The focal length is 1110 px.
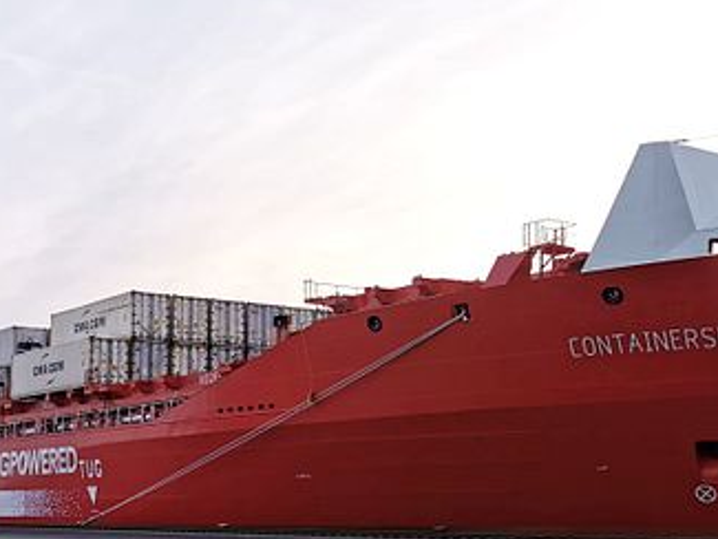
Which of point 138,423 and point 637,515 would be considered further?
point 138,423

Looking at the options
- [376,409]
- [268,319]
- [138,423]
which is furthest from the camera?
[268,319]

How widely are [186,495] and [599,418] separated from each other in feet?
46.3

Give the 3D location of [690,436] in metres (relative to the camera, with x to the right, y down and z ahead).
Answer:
(5.72, 2.88, 18.84)

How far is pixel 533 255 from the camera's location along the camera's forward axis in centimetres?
2191

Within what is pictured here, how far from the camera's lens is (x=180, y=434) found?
2990 centimetres

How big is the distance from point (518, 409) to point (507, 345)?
1.23 m

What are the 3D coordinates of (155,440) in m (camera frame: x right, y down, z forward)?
(-5.66, 4.80, 31.20)

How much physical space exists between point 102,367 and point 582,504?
63.1 feet

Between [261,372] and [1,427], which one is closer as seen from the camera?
[261,372]

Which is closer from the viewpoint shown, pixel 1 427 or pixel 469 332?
pixel 469 332

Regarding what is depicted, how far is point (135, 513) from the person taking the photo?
32856 mm

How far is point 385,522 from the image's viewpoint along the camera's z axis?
24523mm

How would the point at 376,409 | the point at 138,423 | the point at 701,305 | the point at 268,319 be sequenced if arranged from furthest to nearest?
1. the point at 268,319
2. the point at 138,423
3. the point at 376,409
4. the point at 701,305

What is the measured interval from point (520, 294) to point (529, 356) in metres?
1.18

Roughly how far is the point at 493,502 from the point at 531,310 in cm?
413

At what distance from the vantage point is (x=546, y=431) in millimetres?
20491

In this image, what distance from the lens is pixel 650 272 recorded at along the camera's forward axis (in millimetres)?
19117

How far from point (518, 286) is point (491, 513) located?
4.77 m

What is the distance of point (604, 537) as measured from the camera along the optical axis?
20.5 meters

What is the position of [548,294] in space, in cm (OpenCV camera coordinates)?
(353, 48, 2043)

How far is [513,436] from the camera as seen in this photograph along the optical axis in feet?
68.9

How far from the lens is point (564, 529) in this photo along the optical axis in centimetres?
2105
